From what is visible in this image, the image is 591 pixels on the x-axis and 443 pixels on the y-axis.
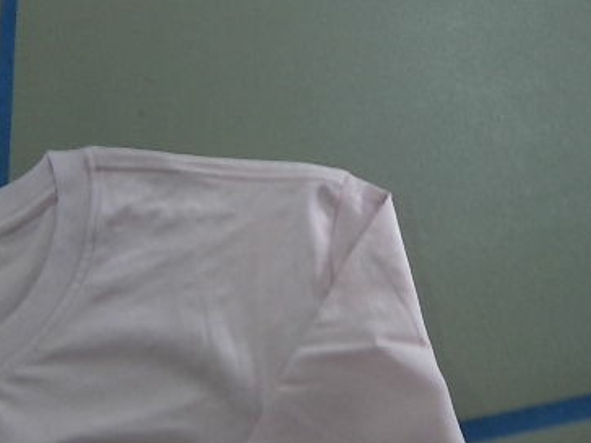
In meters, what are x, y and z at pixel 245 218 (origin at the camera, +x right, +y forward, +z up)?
(-0.024, 0.372, 0.002)

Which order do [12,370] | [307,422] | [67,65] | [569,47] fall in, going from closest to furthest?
[307,422] → [12,370] → [569,47] → [67,65]

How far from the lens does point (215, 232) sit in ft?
1.219

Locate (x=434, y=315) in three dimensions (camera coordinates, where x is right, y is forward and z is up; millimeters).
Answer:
(63, 341, -43)

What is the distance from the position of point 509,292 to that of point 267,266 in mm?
113

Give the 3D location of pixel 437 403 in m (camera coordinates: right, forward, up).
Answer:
(0.060, 0.321, -0.077)

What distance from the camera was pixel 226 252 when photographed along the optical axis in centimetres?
36.6

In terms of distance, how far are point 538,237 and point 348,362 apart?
106 millimetres

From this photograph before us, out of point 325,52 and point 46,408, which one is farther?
point 325,52

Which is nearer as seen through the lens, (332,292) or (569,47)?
(332,292)

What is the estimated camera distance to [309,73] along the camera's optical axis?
1.314 ft

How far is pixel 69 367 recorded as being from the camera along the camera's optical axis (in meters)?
0.354

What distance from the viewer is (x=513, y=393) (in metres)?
0.321

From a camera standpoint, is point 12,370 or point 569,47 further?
point 569,47

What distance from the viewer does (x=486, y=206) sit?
0.356 m

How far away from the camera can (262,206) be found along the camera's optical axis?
14.68 inches

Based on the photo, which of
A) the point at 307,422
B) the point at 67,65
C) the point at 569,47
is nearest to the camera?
the point at 307,422

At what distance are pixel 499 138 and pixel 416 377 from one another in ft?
0.418

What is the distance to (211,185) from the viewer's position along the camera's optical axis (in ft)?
1.252

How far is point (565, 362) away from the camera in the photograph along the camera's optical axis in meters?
0.322

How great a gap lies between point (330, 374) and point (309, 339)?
18 mm

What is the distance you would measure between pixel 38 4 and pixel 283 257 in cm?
21.8

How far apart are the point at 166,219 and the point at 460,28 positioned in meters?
0.186
